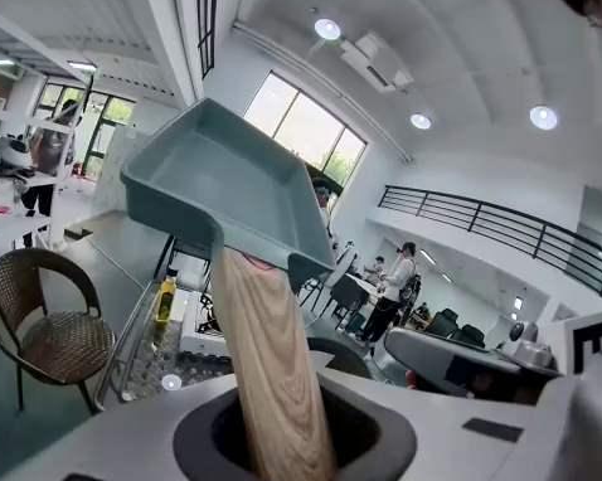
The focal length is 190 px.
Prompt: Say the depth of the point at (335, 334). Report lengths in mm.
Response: Roughly 2490 millimeters.

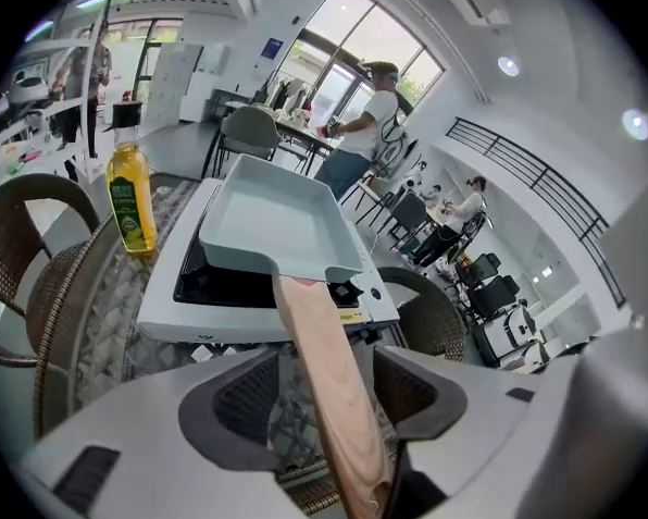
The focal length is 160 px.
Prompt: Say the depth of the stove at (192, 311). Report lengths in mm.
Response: Roughly 113 millimeters.

